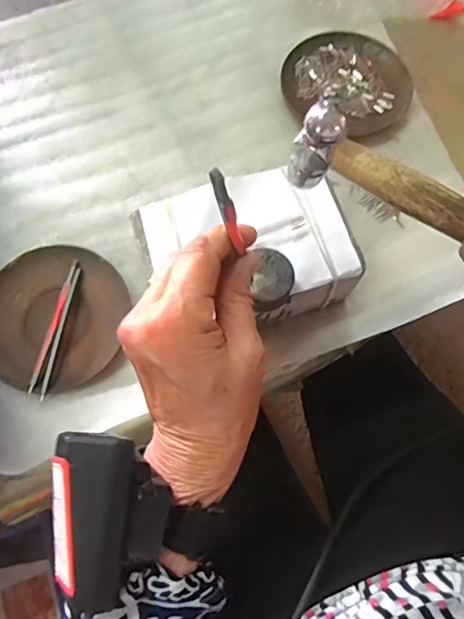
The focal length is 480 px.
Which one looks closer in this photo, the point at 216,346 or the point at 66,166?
the point at 216,346

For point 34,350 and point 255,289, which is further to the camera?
point 34,350

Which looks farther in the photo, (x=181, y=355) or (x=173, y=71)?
(x=173, y=71)

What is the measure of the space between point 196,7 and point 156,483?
46.4cm

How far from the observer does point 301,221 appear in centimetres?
34.5

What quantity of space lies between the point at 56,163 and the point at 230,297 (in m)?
0.27

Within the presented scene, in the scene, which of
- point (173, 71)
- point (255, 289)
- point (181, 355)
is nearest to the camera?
point (181, 355)

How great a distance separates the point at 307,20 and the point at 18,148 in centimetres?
29.9

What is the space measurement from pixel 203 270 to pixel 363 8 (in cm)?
41.4

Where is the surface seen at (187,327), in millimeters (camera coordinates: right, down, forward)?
(-19, 8, 208)

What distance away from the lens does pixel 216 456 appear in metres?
0.22

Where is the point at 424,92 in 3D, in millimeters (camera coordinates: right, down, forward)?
(178, -200, 463)

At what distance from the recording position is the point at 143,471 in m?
0.21

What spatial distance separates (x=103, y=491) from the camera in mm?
194

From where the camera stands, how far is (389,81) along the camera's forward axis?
1.499 feet

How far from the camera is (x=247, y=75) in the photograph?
0.46 meters

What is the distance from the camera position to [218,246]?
0.748 feet

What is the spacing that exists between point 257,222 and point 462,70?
28.6 cm

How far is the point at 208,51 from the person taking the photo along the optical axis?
46.8 centimetres

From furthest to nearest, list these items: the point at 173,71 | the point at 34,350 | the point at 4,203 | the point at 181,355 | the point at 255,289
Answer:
the point at 173,71, the point at 4,203, the point at 34,350, the point at 255,289, the point at 181,355

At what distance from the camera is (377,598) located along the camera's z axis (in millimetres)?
300

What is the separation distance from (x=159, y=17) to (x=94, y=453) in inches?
17.66

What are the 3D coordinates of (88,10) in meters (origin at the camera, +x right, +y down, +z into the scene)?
(-0.145, -0.300, 0.488)
